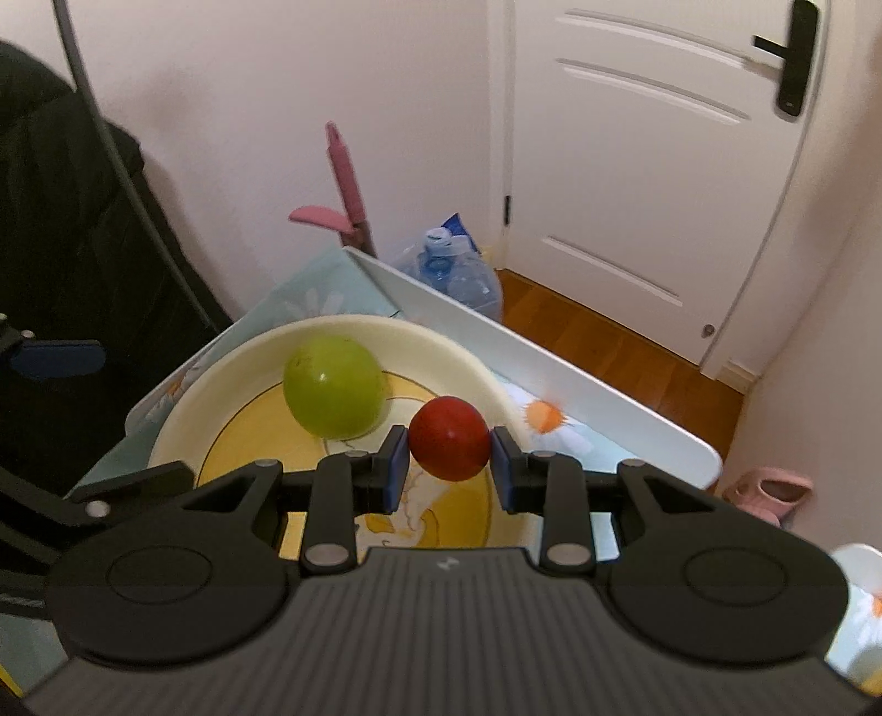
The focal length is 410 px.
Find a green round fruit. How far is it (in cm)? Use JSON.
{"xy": [335, 389], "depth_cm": 18.5}
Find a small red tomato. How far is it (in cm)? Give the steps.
Pixel: (448, 436)
Endpoints: (417, 411), (482, 467)
Span in the image = √((482 - 417)² + (467 - 411)²) = 86 px
Physical span ≈ 2.9 cm
Depth = focal length × physical span / span in the image = 410 × 2.9 / 86 = 13.8 cm
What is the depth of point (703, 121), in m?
0.692
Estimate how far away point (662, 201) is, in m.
0.898
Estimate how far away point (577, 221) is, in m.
1.124
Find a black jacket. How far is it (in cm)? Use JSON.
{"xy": [99, 269], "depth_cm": 35.0}
